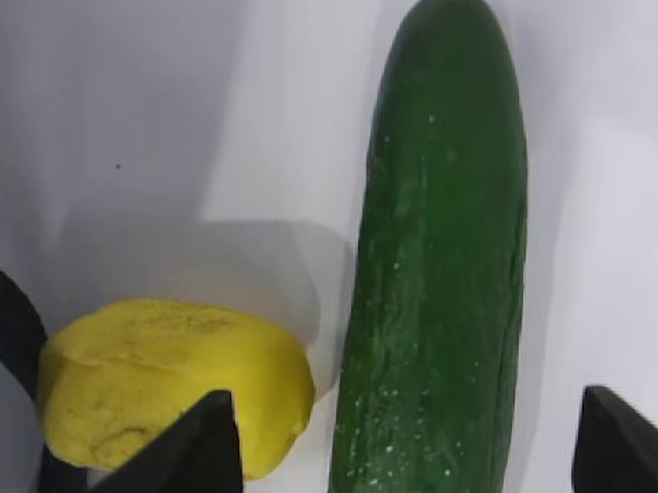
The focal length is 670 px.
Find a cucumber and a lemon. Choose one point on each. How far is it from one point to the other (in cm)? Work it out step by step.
Cucumber: pixel (437, 331), depth ≈ 14.7 cm
Lemon: pixel (174, 382), depth ≈ 15.5 cm
Offset in the image plane ≈ 6.1 cm
Depth offset = 15.5 - 14.7 = 0.8 cm
Total distance = sqrt(offset in the image plane^2 + depth offset^2) = sqrt(6.1^2 + 0.8^2) = 6.2 cm
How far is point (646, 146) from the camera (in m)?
0.170
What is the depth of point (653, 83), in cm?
16.8
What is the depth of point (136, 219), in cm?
19.6
